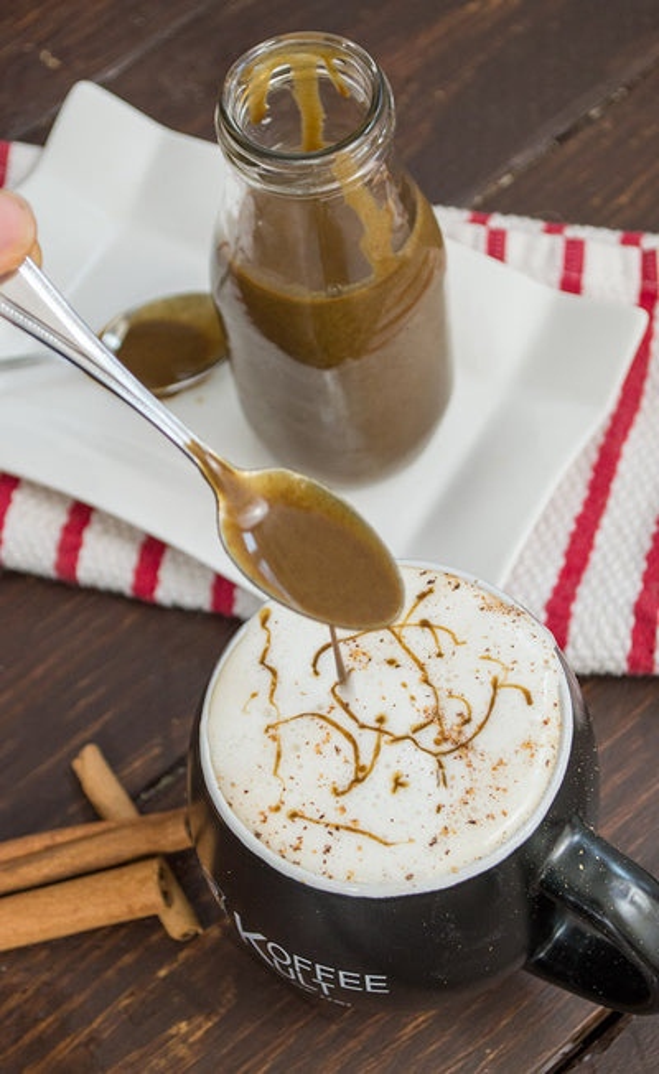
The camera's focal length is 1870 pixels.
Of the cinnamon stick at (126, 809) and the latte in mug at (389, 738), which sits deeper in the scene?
cinnamon stick
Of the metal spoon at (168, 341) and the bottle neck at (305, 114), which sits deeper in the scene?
metal spoon
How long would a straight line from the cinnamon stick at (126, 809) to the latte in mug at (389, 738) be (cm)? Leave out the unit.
11.9
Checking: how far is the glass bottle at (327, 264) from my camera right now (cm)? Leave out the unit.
49.6
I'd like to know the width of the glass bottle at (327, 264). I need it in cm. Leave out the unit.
6.2
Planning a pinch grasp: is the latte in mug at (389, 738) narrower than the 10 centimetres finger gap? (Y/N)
Y
